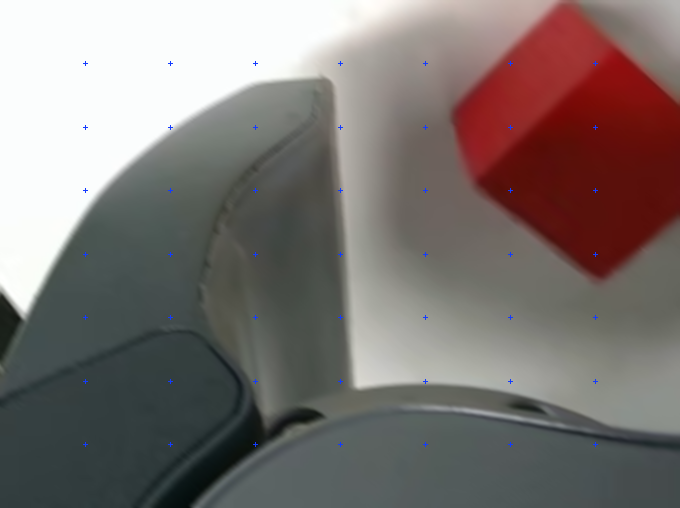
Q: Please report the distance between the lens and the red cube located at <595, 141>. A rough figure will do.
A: 155mm.
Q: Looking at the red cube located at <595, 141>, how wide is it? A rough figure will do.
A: 53mm.
